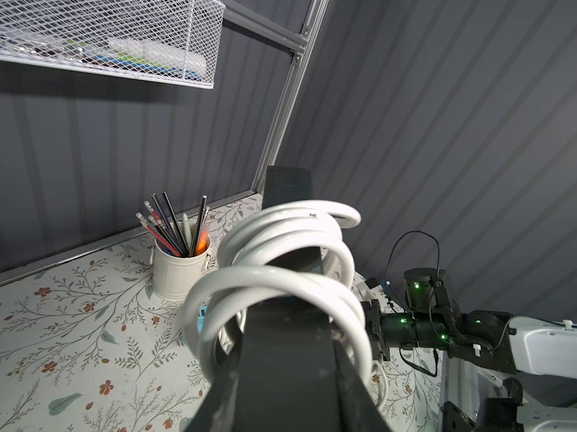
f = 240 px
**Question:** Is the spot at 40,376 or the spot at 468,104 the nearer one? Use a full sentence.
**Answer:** Comparing how far the spot at 40,376 and the spot at 468,104 are from the camera, the nearer is the spot at 40,376.

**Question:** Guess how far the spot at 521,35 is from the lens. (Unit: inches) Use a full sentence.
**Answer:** Looking through the camera, the spot at 521,35 is about 18.5 in away.

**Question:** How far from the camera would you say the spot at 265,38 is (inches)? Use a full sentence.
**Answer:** The spot at 265,38 is at a depth of 22.8 in.

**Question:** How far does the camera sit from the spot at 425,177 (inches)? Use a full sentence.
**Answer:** The depth of the spot at 425,177 is 24.3 in.

